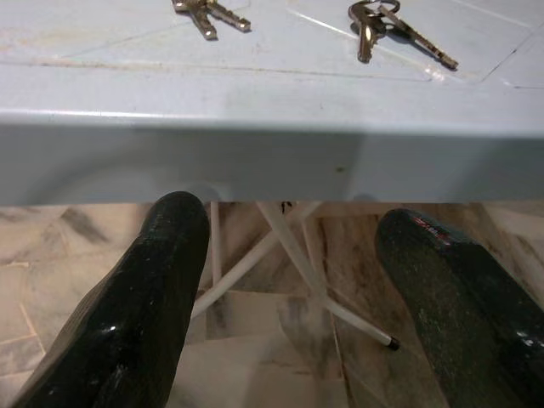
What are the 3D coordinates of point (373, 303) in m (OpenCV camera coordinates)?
(0.255, 0.259, 0.902)

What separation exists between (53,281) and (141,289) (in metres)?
0.936

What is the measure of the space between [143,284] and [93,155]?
7.1 centimetres

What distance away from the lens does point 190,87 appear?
123 mm

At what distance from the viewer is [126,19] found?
14.8 cm

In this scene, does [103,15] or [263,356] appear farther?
[263,356]

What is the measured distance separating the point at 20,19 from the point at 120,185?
83mm

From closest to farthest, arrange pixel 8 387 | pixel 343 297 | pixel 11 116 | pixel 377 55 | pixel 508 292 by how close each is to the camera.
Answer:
pixel 508 292 → pixel 11 116 → pixel 377 55 → pixel 8 387 → pixel 343 297

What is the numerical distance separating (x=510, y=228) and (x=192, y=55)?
1.326 meters

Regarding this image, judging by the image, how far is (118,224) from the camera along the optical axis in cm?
94.0

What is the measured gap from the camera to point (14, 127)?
10.4cm

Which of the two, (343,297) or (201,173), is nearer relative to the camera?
(201,173)

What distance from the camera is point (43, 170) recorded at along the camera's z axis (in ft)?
0.379

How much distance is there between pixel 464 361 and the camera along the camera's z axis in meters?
0.065

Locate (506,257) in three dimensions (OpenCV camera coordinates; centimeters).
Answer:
(72.1, 16.6, 107.5)

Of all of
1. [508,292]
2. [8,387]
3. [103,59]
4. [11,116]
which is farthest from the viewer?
[8,387]

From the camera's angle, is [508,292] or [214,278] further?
[214,278]

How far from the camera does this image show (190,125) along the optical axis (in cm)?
11.2

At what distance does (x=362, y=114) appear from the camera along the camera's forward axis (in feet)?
0.421

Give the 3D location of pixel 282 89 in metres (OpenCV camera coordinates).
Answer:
(0.002, -0.044, 0.130)

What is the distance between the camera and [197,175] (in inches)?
4.97

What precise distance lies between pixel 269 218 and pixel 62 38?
354 millimetres

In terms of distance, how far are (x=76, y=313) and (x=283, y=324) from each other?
0.827 metres
